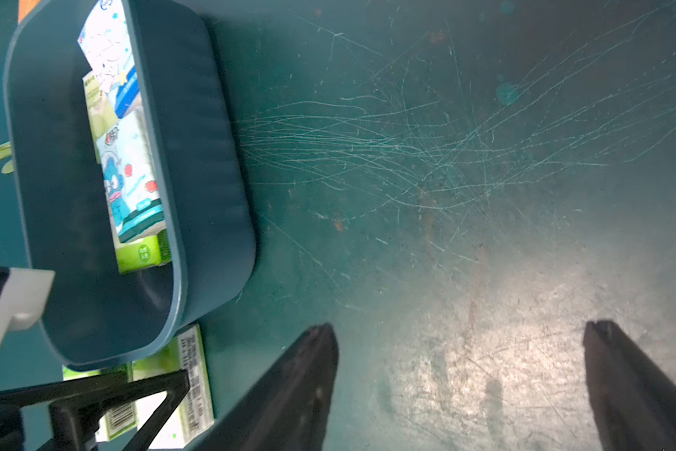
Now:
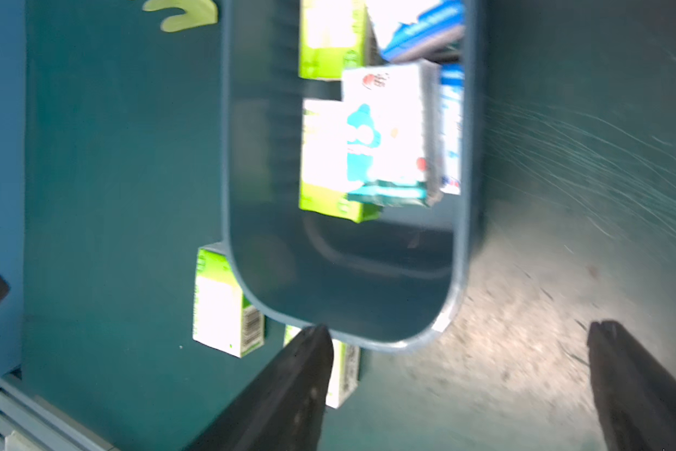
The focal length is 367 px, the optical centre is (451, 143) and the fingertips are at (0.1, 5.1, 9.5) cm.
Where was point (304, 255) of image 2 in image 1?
[117, 306]
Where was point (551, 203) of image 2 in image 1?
[299, 184]
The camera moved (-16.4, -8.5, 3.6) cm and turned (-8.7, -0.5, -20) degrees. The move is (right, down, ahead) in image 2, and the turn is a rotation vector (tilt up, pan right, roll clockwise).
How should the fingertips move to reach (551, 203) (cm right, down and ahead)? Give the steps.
Match in image 1: (299, 184)
Lens distortion: small
Without the rotation = (299, 184) rotated by (8.7, 0.5, 20) degrees = (307, 75)
Parallax in x = 307 - 551 = -244 px
Pixels from centre = 307 - 451 = -144 px
Depth = (focal length * move right - pixels from centre * move ahead) / parallax = (367 * (-16.4) - (-144) * 3.6) / (-244) = (-6018.8 - (-518.4)) / (-244) = -5500.4 / (-244) = 22.5 cm
Right of the camera ≈ 6.1 cm
Down from the camera ≈ 3.5 cm
Offset = (right, down, depth) - fingertips = (6.1, 3.5, 22.5) - (0.1, 5.1, 9.5) = (6.0, -1.6, 13.0) cm
Between the fingers? no
